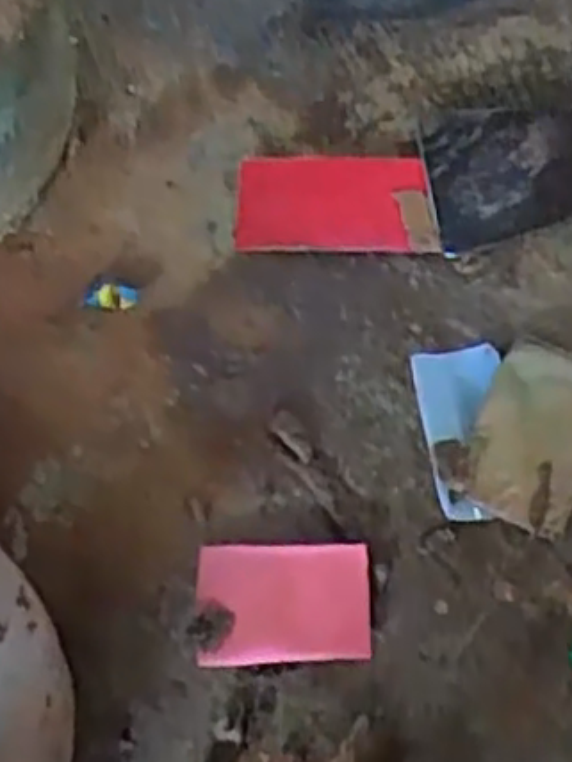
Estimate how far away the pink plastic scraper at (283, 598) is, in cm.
46.6
